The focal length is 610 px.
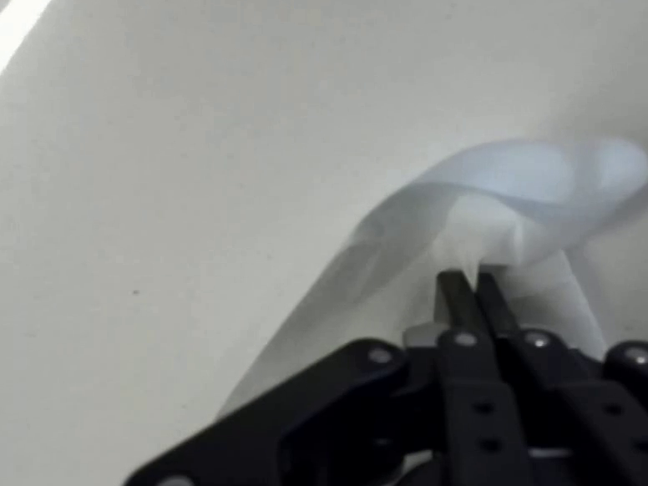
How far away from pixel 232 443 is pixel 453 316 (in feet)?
0.22

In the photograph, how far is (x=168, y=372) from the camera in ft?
0.60

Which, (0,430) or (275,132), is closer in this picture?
(275,132)

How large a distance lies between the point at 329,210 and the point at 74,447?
10.6 centimetres

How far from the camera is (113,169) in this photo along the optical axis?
6.83 inches

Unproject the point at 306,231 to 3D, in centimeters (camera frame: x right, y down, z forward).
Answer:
(-0.5, -0.3, 17.3)

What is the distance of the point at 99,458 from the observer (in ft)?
0.62

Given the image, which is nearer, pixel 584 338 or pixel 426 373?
pixel 426 373

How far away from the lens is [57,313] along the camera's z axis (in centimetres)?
18.2

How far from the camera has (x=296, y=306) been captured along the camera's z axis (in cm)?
17.7

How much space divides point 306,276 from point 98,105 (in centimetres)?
7.4

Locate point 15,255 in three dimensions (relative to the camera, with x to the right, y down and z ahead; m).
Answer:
(-0.088, 0.004, 0.180)

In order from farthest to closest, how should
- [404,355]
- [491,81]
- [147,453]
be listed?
[147,453] > [491,81] > [404,355]

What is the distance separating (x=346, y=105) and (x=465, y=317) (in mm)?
66

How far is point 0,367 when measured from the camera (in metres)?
0.19

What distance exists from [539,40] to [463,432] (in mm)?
113

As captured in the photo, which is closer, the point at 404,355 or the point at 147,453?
the point at 404,355

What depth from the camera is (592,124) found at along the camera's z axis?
6.38 inches

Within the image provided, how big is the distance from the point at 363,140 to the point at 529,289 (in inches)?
2.41

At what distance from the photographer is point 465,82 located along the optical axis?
16.3cm

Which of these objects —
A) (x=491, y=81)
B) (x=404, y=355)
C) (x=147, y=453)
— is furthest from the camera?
(x=147, y=453)

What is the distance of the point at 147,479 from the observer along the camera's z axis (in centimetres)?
8.8

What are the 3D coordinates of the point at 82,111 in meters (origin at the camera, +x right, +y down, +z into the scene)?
(-0.066, -0.036, 0.172)
